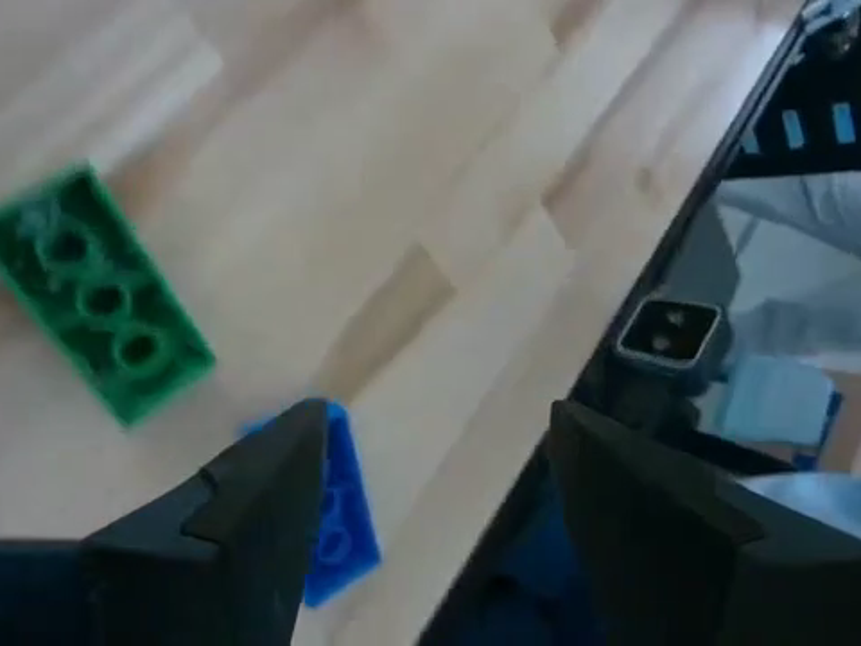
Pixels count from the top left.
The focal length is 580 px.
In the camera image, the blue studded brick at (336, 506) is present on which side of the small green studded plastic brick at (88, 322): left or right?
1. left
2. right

2

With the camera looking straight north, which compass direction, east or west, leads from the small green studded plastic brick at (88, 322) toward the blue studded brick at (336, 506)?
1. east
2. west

1

